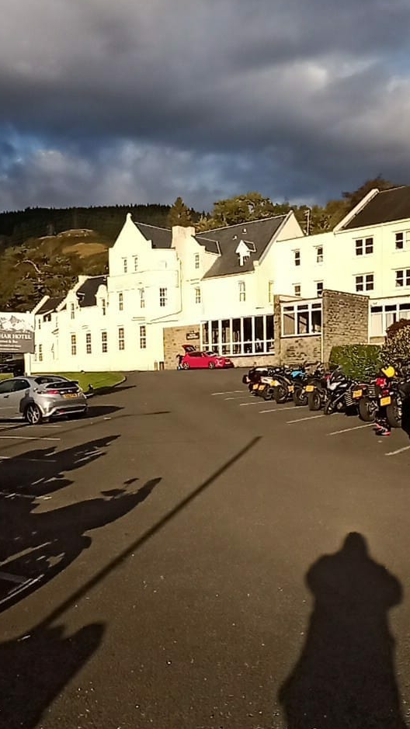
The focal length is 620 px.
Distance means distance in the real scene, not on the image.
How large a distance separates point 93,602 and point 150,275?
52.5 meters

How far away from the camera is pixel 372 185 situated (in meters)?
64.0

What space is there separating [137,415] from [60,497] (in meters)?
11.7

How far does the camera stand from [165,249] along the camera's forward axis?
56.5 m

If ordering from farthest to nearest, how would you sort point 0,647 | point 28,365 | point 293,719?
point 28,365 → point 0,647 → point 293,719

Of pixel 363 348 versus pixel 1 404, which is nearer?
pixel 1 404

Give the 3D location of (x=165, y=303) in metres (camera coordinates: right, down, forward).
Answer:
(-3.49, -5.34, 55.54)

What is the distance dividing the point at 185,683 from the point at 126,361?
178 feet

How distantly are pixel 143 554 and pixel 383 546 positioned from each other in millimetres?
2516

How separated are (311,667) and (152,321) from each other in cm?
5205

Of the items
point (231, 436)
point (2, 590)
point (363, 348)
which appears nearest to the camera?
point (2, 590)

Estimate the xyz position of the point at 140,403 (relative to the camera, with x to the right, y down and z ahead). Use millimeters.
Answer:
(-2639, 1599, 25493)

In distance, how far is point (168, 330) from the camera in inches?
2115

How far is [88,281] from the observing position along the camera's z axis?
226 feet

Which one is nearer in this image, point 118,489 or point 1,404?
point 118,489

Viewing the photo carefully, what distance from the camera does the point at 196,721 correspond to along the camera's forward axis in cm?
338

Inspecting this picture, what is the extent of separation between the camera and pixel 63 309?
6530 cm

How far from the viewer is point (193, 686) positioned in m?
3.77

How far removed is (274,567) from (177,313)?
4907 centimetres

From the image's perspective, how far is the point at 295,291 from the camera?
151ft

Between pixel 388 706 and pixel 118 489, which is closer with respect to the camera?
pixel 388 706

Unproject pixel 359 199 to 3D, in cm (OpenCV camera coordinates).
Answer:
(1590, -1696, 6495)

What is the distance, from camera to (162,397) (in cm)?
2747
